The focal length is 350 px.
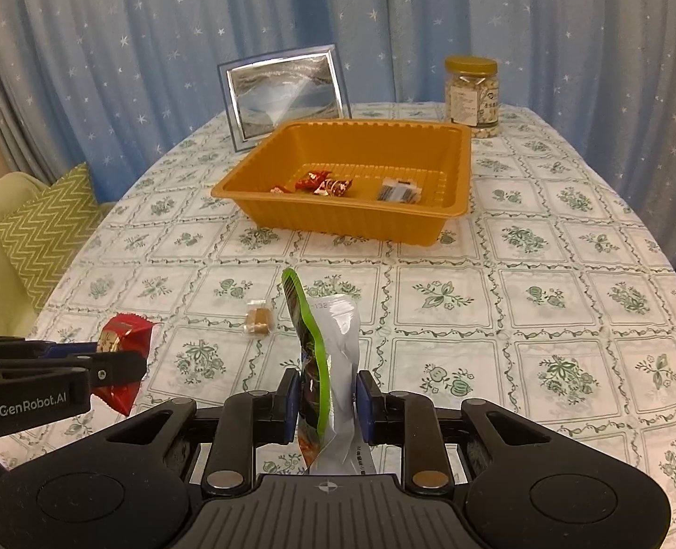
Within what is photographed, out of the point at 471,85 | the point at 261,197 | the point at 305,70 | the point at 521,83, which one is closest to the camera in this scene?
the point at 261,197

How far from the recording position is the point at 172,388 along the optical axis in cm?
25.9

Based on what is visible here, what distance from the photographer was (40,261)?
0.77 m

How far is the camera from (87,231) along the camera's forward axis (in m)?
0.83

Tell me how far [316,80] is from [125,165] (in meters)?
0.85

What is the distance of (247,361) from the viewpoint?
0.27m

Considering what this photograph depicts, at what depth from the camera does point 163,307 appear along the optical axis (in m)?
0.33

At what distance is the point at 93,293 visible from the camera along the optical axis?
0.37 metres

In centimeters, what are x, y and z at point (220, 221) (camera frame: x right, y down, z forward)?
(-15.4, -7.1, 44.0)

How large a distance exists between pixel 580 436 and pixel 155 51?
112.9 cm

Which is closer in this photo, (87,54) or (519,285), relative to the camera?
(519,285)

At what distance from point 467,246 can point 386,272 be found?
0.307 ft

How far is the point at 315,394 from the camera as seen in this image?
0.398 feet

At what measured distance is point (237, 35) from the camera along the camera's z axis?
702mm

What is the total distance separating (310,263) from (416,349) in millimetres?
145

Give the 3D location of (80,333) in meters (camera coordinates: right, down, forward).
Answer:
(-0.292, 0.063, 0.317)

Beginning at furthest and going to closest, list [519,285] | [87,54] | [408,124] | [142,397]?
1. [87,54]
2. [408,124]
3. [519,285]
4. [142,397]

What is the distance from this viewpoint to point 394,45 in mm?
675

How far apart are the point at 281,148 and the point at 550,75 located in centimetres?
75.2

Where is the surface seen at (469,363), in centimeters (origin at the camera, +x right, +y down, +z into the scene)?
(9.9, 6.6, 24.5)

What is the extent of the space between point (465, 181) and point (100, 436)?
340 mm

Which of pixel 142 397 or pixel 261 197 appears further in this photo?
pixel 261 197

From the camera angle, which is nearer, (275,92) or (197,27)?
(275,92)
